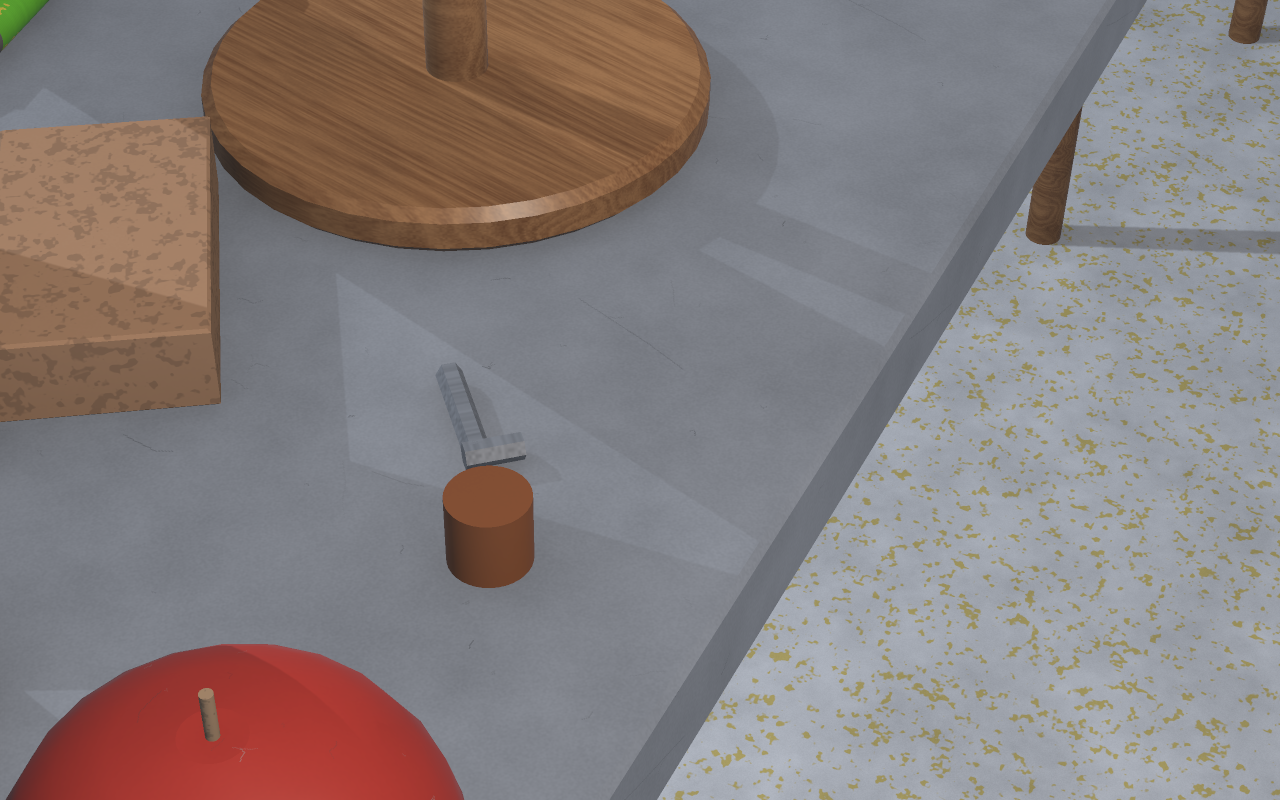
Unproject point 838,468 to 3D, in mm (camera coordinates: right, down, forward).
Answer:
(49, 17, 556)

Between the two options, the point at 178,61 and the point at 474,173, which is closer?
the point at 474,173

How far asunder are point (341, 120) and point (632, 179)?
0.273 ft

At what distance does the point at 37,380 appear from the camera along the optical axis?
53.6 centimetres

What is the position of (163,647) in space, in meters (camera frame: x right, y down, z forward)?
(-0.103, 0.054, 0.489)

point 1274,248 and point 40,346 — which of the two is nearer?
point 40,346

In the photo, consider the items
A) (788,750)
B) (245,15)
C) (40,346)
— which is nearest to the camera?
(40,346)

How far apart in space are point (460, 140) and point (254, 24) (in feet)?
0.282

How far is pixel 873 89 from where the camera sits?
66.1cm

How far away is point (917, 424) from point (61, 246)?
1135mm

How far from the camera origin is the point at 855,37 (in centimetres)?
68.2

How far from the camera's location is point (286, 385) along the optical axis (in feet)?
1.823

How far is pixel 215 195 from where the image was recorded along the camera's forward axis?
59.9 centimetres

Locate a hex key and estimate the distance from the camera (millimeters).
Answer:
[472,424], 537 millimeters

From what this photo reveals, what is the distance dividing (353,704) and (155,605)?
0.129m

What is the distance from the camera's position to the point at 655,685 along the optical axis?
19.00 inches

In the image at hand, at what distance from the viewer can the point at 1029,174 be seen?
2.175 ft

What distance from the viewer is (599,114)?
0.623m
